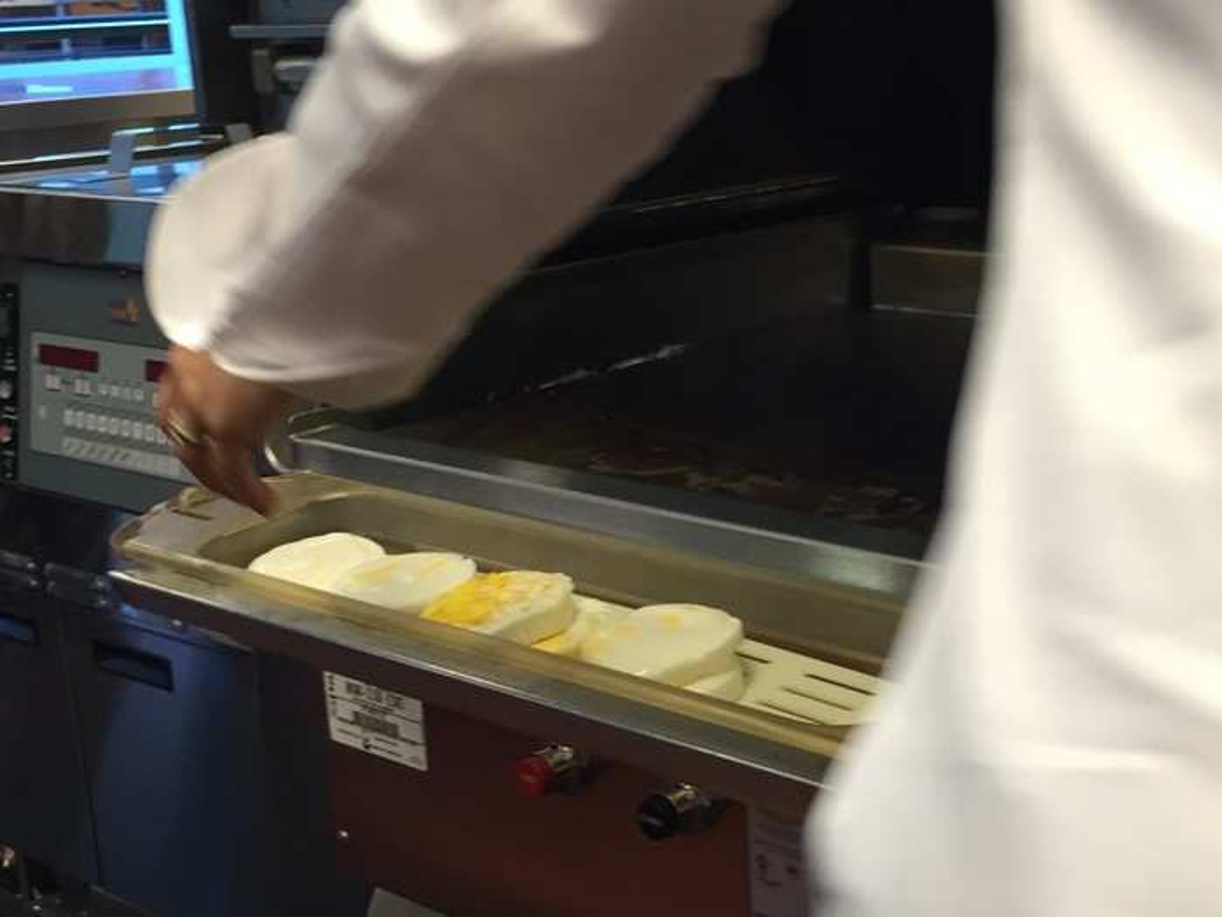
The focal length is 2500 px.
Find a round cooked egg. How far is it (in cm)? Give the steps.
Location: (667, 643)
Edge pixels: (582, 648), (741, 640)
Apparent span = sqrt((741 - 582)**2 + (648 - 640)**2) = 159 px
True span ~ 8.6 cm
Distance = focal length * true span / apparent span = 2500 * 8.6 / 159 = 135.2 cm
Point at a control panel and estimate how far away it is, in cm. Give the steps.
Location: (91, 388)
Edge pixels: (68, 266), (114, 507)
Apparent span = sqrt((114 - 68)**2 + (507 - 266)**2) = 245 px
True span ~ 18.2 cm
Distance = focal length * true span / apparent span = 2500 * 18.2 / 245 = 185.7 cm
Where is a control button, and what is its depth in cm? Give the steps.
Location: (676, 813)
Edge pixels: (638, 820), (721, 804)
Apparent span = sqrt((721 - 638)**2 + (820 - 804)**2) = 85 px
True span ~ 4.6 cm
Distance = focal length * true span / apparent span = 2500 * 4.6 / 85 = 135.3 cm
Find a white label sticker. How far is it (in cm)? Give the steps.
Location: (376, 722)
Edge pixels: (323, 680), (426, 753)
Apparent span = sqrt((426 - 323)**2 + (753 - 680)**2) = 126 px
True span ~ 7.9 cm
Distance = focal length * true span / apparent span = 2500 * 7.9 / 126 = 156.7 cm
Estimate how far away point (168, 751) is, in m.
1.952
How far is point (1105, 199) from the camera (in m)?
0.872
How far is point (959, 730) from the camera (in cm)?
87.2
